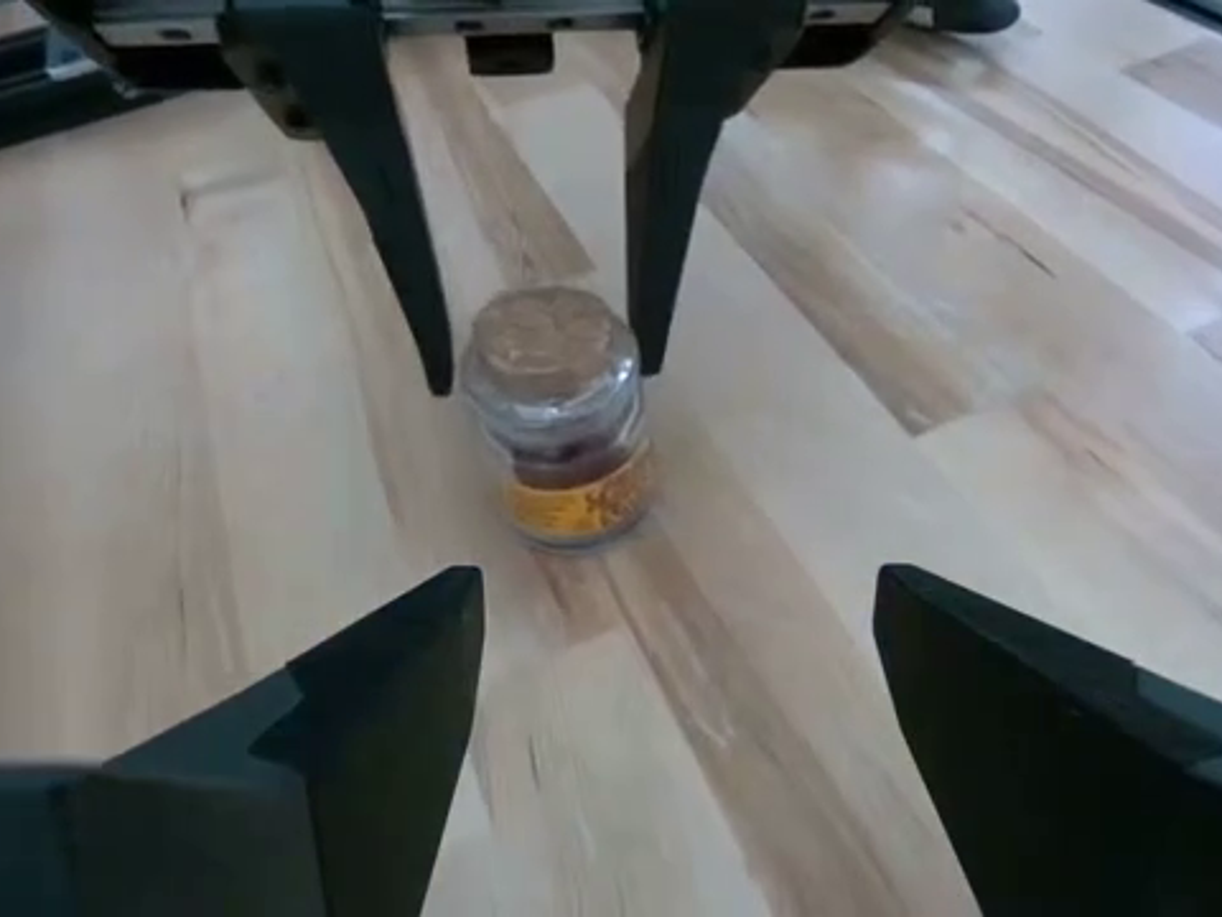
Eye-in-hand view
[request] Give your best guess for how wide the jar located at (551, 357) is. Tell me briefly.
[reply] roughly 3.5 cm
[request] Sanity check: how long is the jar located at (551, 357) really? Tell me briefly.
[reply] Estimated 6.2 cm.
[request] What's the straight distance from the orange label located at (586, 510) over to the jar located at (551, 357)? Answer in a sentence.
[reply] I get 4.0 cm.
